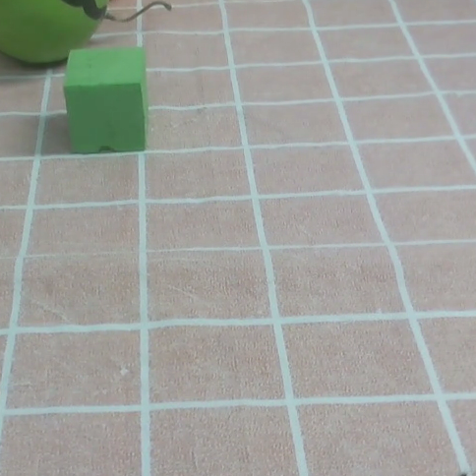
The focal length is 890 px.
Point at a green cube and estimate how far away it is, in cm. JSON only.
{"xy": [105, 99], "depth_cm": 40.1}
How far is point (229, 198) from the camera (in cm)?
39.0
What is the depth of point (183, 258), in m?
0.361
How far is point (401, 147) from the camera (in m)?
0.415
